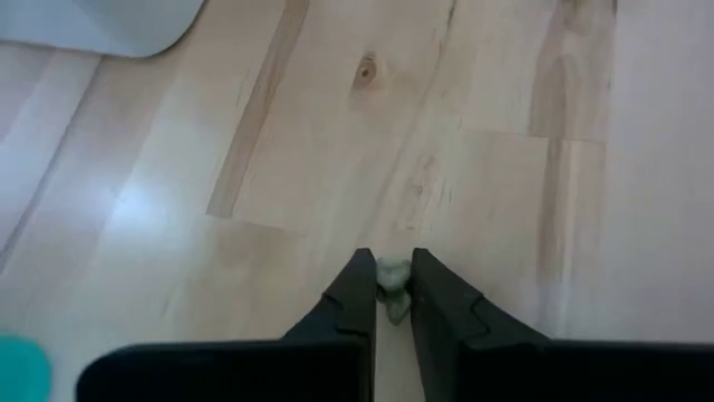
Q1. If I drew a straight line from the spot at pixel (199, 338) to the tiny greyish trinket near (392, 269), how long would it be? No need to be exact.
A1. 70 millimetres

Q2. What's the distance from my viewpoint to the tiny greyish trinket near (392, 269)? No need to be exact.
A2. 110 millimetres

Q3. Which is farther away in this picture, the spot at pixel (498, 329) or the spot at pixel (223, 362)?
A3. the spot at pixel (498, 329)

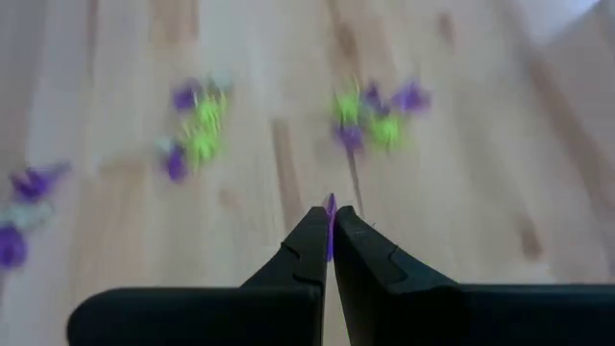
Q4. If I drew a straight line from the small purple trinket near (330, 226) to the spot at pixel (232, 95), how long would it be? No need to be exact.
A4. 149 millimetres

Q5. What's the distance from my viewpoint to the spot at pixel (171, 19)? No need to be exact.
A5. 242 millimetres

Q6. Which is farther away in this picture, the small purple trinket near (330, 226) or the spot at pixel (481, 247)?
A6. the spot at pixel (481, 247)

